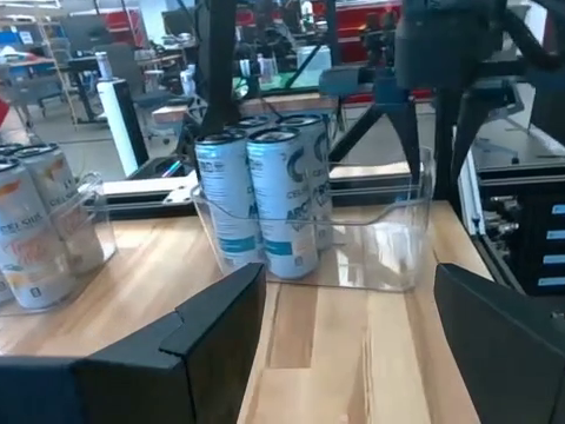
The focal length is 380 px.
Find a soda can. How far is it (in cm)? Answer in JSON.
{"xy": [220, 147], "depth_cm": 36.9}
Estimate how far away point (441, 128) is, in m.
0.516
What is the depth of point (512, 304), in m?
0.078
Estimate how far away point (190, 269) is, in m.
0.464
